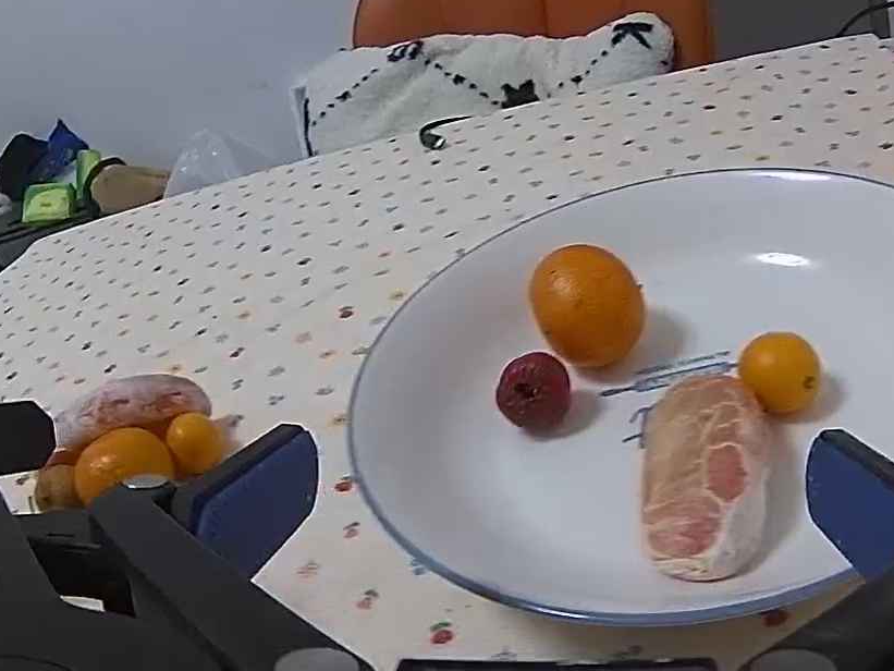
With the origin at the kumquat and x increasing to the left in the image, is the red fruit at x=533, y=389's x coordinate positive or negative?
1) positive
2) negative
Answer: 1
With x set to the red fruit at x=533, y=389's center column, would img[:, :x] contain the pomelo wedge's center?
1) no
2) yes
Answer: 1
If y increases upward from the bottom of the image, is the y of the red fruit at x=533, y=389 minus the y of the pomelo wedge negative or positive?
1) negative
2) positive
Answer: 2
